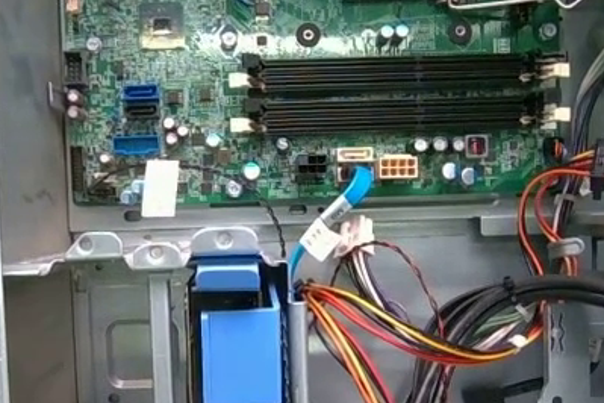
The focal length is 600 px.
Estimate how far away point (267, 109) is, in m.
0.290
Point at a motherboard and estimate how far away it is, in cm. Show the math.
Position in the image: (262, 34)
Edge pixels: (64, 40), (559, 40)
Size in the image = 559 - 64 = 495 px
Real size ≈ 24.4 cm
Distance from the camera = focal length · real size / size in the image = 600 · 24.4 / 495 = 29.6 cm
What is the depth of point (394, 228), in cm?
30.8
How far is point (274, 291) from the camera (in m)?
0.167
